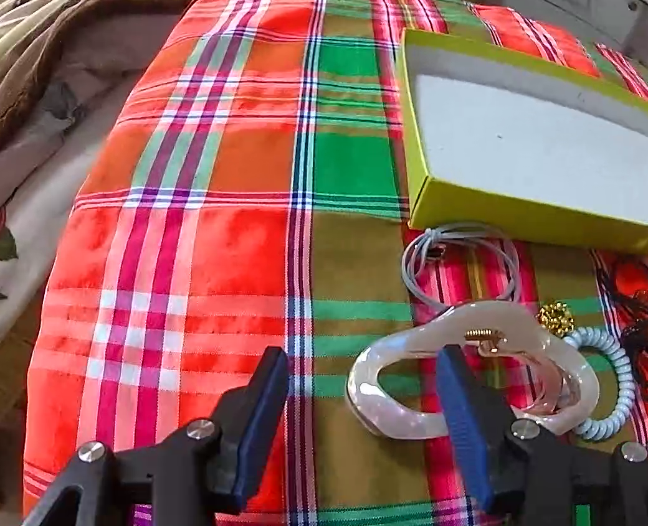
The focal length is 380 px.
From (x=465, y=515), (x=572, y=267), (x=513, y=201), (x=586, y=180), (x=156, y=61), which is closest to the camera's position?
(x=465, y=515)

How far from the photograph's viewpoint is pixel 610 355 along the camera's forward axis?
0.145 metres

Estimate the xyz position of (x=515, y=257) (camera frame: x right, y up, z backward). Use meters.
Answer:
(0.089, 0.002, -0.163)

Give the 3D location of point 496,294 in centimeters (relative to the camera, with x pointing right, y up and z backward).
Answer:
(8.0, -1.5, -16.4)

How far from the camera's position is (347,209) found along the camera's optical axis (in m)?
0.178

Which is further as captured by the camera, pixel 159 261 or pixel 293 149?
pixel 293 149

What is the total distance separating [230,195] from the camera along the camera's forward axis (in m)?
0.178

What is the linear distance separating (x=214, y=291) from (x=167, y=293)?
2.1 centimetres

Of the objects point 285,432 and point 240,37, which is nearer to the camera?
point 285,432

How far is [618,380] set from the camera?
0.464 ft

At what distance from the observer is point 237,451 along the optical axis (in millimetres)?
75

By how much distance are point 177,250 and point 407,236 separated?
0.342 feet

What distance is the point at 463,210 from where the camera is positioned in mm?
158

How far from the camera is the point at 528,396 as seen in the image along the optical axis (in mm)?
139

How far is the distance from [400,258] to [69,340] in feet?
0.501

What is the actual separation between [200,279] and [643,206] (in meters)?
0.279

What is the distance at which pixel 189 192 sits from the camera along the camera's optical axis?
0.582 feet

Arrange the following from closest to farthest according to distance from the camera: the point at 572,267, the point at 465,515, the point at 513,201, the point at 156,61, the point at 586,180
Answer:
the point at 465,515 → the point at 513,201 → the point at 572,267 → the point at 586,180 → the point at 156,61

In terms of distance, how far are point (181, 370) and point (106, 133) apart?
343mm

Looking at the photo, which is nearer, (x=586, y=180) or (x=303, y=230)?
(x=303, y=230)

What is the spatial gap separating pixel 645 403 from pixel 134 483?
21.3 cm

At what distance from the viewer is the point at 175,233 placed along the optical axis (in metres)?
0.165

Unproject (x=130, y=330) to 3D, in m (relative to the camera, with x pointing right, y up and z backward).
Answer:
(-0.080, -0.028, -0.142)
